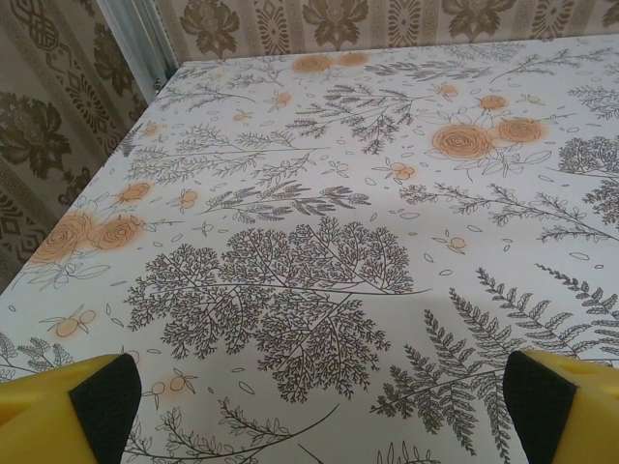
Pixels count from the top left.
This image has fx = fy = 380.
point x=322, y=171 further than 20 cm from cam Yes
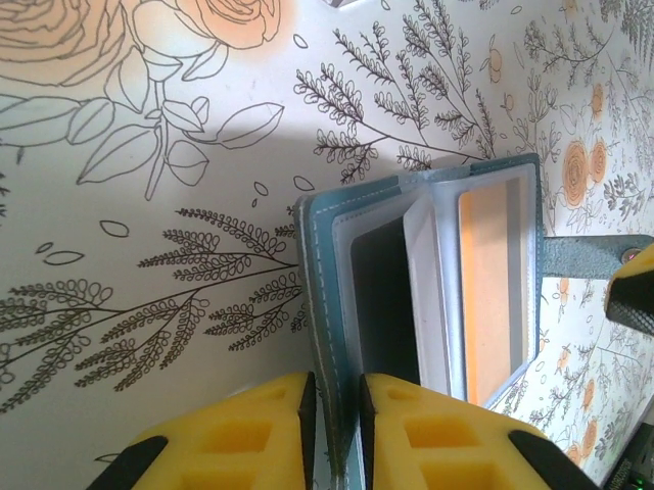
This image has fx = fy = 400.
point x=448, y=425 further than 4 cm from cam Yes
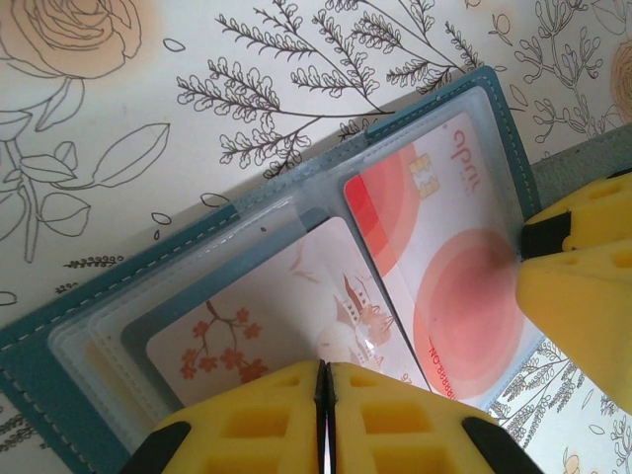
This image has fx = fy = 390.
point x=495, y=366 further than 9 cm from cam Yes
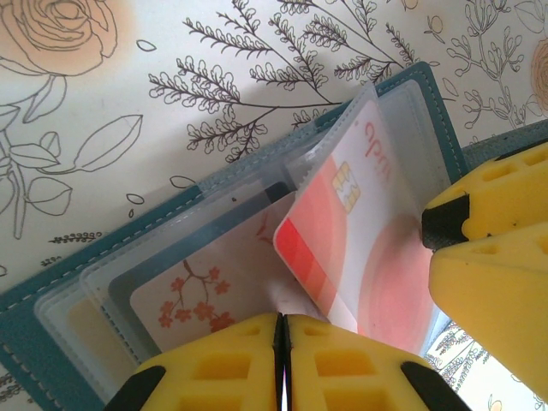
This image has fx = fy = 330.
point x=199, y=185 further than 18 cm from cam No
